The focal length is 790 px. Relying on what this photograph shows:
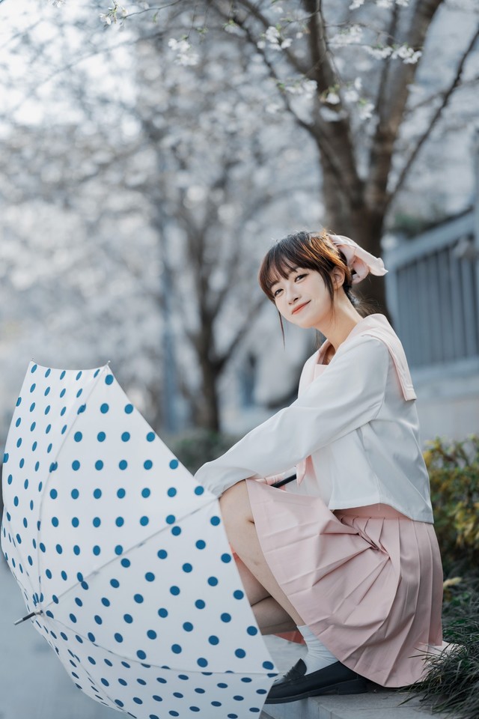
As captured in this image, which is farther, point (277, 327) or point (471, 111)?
point (277, 327)

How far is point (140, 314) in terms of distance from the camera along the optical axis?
1895cm

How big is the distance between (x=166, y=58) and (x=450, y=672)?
24.7 ft

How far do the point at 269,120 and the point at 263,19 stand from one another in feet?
13.2

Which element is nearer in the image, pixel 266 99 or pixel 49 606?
pixel 49 606

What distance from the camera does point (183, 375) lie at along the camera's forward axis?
2041 centimetres

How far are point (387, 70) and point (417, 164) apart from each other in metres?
5.00

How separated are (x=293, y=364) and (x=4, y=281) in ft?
22.0

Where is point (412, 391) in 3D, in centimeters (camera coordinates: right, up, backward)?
(61, -11, -278)

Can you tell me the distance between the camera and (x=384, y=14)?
7973mm

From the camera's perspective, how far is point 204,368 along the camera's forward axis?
41.8ft

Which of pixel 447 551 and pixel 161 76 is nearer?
pixel 447 551

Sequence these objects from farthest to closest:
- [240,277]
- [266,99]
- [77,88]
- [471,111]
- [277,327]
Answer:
[277,327], [240,277], [77,88], [471,111], [266,99]

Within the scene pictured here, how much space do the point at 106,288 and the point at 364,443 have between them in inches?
625

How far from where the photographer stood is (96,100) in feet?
30.9

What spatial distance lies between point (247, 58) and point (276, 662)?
4.93m

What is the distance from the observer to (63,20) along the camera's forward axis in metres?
5.36

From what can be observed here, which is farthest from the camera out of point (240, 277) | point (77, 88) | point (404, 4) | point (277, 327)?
point (277, 327)

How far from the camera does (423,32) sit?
5.18 m

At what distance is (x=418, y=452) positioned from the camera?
277 centimetres

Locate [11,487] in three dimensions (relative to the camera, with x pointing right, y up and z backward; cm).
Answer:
(-75, -42, -258)

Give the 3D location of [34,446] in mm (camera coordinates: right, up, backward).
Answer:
(-654, -277, -2514)

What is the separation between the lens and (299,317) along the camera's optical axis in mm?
2943
